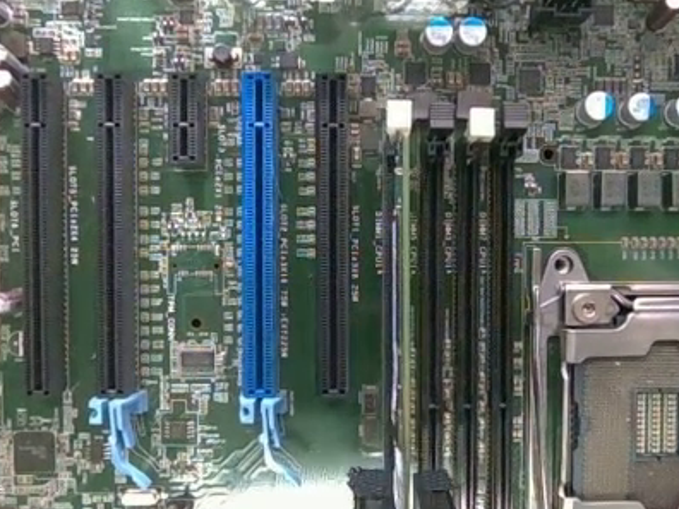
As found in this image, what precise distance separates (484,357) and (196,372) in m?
0.084

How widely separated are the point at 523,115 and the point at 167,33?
10.4cm

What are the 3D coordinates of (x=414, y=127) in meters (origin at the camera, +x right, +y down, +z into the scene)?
(0.021, -0.036, 0.193)

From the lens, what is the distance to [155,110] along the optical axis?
0.656ft

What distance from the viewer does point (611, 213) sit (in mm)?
196

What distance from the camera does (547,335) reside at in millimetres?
193

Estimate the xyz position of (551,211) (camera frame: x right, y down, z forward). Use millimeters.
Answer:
(62, -13, 196)

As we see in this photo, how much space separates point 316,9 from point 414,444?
12.9 centimetres

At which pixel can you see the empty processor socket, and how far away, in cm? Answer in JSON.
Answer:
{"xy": [660, 412], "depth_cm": 19.2}

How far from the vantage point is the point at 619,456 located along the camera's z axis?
19.1 cm

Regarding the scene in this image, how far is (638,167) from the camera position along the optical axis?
19.5 cm

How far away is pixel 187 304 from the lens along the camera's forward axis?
198 millimetres

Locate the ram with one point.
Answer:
(412,343)

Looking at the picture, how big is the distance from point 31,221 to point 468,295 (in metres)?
0.124

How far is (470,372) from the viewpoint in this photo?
0.635 feet

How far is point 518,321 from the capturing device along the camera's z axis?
19.5cm
